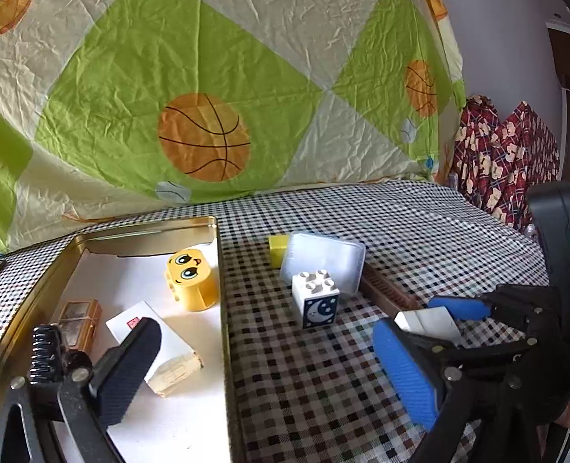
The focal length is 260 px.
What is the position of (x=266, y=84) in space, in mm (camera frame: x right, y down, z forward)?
(-27, -255, 393)

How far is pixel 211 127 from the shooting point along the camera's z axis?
15.22 inches

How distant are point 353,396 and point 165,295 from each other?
19.4 centimetres

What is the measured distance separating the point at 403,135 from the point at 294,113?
30.5 centimetres

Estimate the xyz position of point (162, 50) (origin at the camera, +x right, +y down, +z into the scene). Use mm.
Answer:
(-184, -290, 294)

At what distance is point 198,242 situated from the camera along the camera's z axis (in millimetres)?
302

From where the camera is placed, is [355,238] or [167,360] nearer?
[167,360]

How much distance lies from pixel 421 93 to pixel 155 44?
23.75 inches

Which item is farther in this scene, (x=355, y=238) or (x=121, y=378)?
(x=355, y=238)

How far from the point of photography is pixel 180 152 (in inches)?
14.94

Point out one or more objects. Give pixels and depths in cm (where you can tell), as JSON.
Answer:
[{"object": "black comb-like clip", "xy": [47, 354]}, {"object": "small yellow cube", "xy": [277, 247], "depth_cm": 27.9}, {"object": "brown case", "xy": [77, 320], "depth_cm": 16.3}, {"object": "white card box", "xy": [172, 350], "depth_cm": 14.6}, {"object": "gold tin tray", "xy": [207, 337], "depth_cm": 18.8}, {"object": "yellow face block", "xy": [191, 280], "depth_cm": 20.5}]

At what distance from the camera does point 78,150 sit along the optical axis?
1.000 ft

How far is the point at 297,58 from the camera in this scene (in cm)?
39.3

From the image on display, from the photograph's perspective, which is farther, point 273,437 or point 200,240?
point 200,240

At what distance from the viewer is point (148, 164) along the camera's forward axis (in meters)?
0.368

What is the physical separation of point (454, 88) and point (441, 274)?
2.298 ft

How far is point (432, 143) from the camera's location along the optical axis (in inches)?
23.25

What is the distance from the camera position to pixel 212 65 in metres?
0.341
